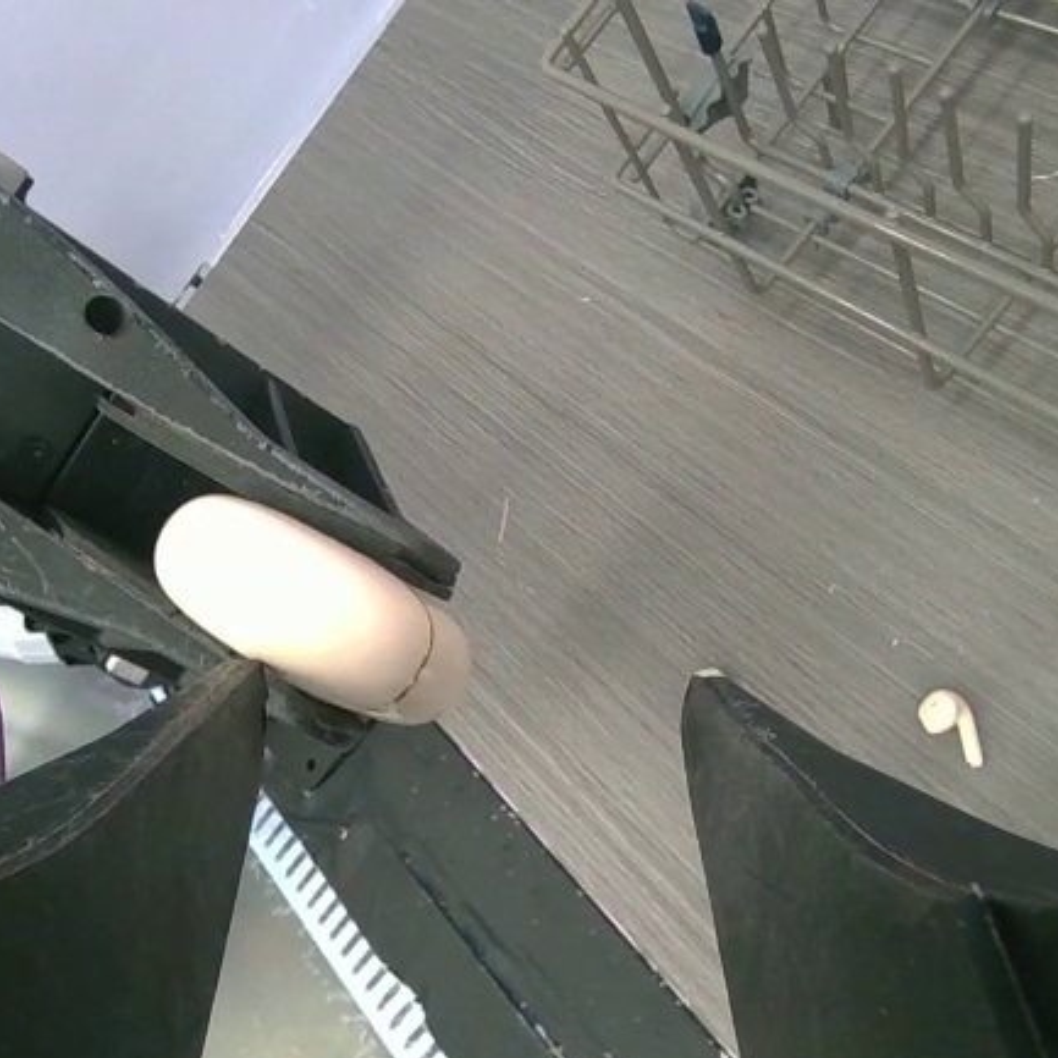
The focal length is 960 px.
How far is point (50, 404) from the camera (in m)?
0.20
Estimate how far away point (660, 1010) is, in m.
0.40
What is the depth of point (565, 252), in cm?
51.6
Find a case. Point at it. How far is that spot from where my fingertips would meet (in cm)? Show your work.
Where the fingertips would meet: at (469, 701), depth ≈ 14.9 cm
Case: at (316, 614), depth ≈ 14.5 cm
Forward = object depth - fingertip depth = 14.5 - 14.9 = -0.4 cm
Right of the fingertips ≈ -2.3 cm
Down from the fingertips ≈ -1.4 cm
Distance = √(forward² + right² + down²) = √((-0.4)² + (-2.3)² + (-1.4)²) = 2.7 cm
